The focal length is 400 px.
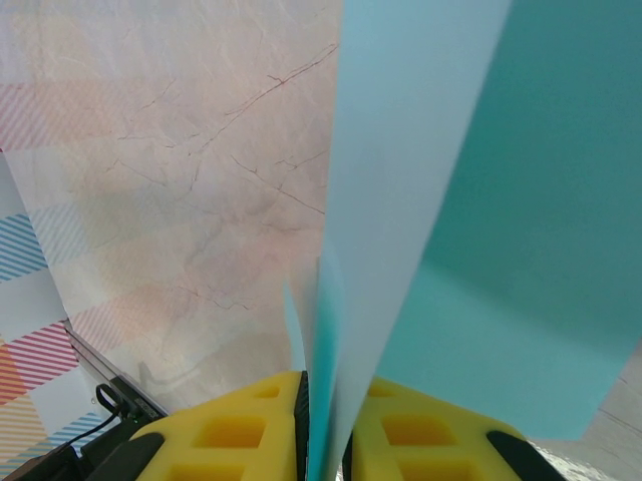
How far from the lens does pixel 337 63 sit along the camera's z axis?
117 mm

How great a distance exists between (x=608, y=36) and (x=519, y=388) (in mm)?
89

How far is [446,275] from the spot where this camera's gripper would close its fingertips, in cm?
4.8

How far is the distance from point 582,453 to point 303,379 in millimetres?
82

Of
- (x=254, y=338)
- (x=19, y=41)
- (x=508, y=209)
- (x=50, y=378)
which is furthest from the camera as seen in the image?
(x=50, y=378)

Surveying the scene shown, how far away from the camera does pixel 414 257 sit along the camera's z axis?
0.118m

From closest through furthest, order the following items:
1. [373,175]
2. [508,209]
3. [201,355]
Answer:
1. [508,209]
2. [373,175]
3. [201,355]

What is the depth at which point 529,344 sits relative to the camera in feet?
0.346

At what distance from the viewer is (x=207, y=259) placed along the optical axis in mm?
216

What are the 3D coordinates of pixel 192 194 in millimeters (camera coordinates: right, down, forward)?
(-64, -24, 203)

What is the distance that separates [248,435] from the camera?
0.069 metres

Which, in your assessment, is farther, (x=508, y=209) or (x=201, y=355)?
(x=201, y=355)

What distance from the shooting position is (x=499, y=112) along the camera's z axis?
8.9cm

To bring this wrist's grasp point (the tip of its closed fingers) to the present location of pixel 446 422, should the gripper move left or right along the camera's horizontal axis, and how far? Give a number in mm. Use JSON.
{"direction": "right", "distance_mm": 20}

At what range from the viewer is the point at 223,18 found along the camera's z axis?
0.144m

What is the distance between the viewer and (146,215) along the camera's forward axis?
251 millimetres

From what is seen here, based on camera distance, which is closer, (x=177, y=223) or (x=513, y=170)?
(x=513, y=170)

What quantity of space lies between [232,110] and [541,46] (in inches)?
4.42

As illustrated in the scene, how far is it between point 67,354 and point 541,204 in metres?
0.721

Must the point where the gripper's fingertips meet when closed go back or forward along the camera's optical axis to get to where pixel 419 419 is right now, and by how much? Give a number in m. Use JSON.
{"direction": "back", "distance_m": 0.024}

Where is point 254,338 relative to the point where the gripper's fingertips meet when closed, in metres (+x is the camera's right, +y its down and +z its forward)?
(-0.034, 0.016, 0.116)

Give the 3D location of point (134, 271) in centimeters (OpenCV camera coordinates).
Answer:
(-14.0, 2.2, 30.3)

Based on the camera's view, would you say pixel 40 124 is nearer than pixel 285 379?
No

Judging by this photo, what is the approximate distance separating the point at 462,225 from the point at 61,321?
679 mm

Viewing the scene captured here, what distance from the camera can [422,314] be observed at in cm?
12.3

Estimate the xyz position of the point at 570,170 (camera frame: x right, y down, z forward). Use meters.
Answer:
(0.056, -0.016, 0.085)

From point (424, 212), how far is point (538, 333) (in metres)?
0.043
